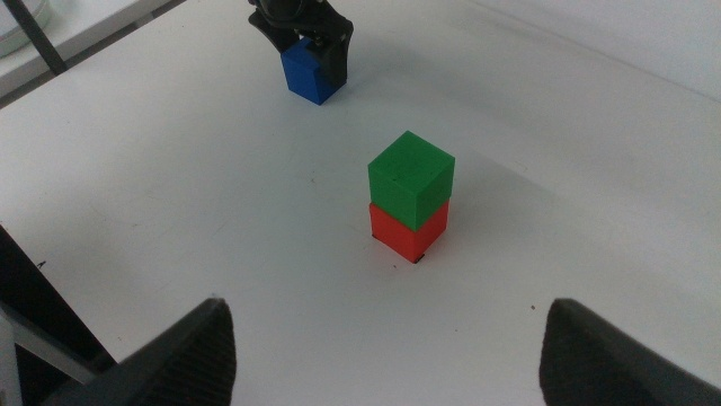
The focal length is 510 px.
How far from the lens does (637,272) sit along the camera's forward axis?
445 millimetres

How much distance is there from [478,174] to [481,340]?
17.4cm

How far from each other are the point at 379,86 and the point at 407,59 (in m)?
0.058

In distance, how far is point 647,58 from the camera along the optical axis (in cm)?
57.1

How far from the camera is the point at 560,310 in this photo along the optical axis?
0.356 feet

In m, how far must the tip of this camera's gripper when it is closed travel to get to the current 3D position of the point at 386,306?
0.331

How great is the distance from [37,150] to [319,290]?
387mm

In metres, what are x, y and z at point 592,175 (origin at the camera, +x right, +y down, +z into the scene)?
(0.230, -0.027, 0.510)

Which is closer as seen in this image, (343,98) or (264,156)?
(264,156)

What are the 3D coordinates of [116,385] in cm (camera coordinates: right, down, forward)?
(-3.8, 2.8, 8.0)

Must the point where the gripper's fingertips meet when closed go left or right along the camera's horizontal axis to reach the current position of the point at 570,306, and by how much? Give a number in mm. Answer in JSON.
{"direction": "right", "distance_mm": 39}

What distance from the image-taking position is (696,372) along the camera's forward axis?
392mm

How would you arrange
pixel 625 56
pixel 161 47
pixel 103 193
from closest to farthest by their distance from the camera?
pixel 103 193 < pixel 625 56 < pixel 161 47

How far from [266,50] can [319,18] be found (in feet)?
0.494

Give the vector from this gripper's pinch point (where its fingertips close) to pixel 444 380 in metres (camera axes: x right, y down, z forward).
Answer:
(0.059, 0.109, 0.286)

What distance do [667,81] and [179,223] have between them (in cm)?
55.4

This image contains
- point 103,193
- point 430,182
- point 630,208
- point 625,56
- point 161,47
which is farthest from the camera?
point 161,47

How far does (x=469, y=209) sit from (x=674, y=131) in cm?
24.0

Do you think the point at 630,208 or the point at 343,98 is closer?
the point at 630,208

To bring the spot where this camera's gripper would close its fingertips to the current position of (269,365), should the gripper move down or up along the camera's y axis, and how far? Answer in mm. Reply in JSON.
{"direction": "down", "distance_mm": 104}

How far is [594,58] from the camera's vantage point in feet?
1.995

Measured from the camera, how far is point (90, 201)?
54.1cm

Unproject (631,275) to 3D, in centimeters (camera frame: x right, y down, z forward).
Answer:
(23.4, 6.4, 44.4)

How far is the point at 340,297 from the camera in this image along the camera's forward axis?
0.453 m

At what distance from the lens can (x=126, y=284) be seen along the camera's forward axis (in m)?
0.480

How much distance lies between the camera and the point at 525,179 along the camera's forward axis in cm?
51.2

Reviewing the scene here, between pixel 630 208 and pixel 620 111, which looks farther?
pixel 620 111
